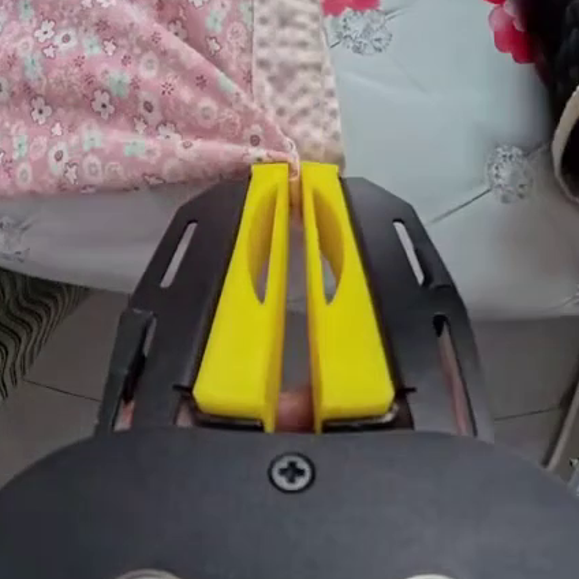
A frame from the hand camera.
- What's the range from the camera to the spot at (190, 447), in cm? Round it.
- Roughly 6 centimetres.
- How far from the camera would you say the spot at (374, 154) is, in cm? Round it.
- That's 20 centimetres.
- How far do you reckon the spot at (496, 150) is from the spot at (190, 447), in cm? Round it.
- I'd say 22 centimetres.
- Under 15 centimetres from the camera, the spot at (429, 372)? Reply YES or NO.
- YES
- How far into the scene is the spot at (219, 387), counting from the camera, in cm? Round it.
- Roughly 7 centimetres.
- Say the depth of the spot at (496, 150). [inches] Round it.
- Around 8 inches.
